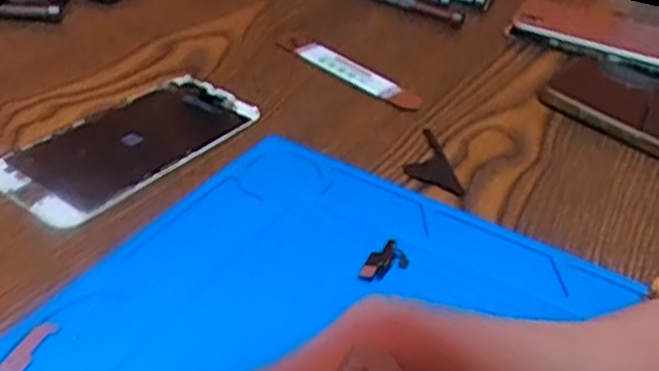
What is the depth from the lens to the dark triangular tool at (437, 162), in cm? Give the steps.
Edge pixels: (405, 164), (463, 196)
Actual size across the line of sight ≈ 3.5 cm
Apparent size = √((463 − 405)² + (196 − 164)²) = 66 px
Focal length ≈ 700 px
Distance = focal length × actual size / apparent size = 700 × 3.5 / 66 = 37.1 cm
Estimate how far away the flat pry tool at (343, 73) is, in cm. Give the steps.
Edge pixels: (282, 37), (419, 108)
Actual size across the line of sight ≈ 9.7 cm
Apparent size = √((419 − 282)² + (108 − 37)²) = 154 px
Distance = focal length × actual size / apparent size = 700 × 9.7 / 154 = 44.1 cm
